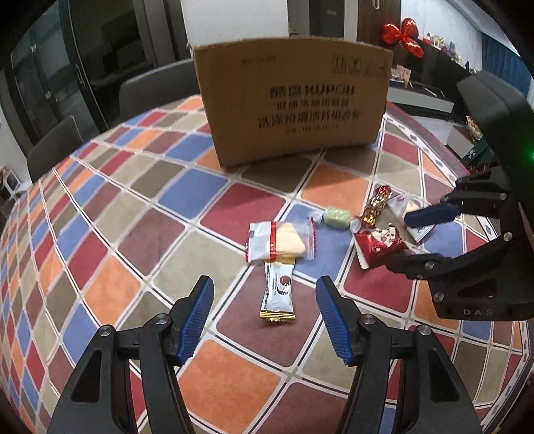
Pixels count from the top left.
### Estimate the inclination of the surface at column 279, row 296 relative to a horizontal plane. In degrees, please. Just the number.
7

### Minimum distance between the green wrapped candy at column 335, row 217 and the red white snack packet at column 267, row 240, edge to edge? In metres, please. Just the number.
0.012

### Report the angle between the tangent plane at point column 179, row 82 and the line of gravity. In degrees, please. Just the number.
26

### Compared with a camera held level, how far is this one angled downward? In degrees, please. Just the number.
53

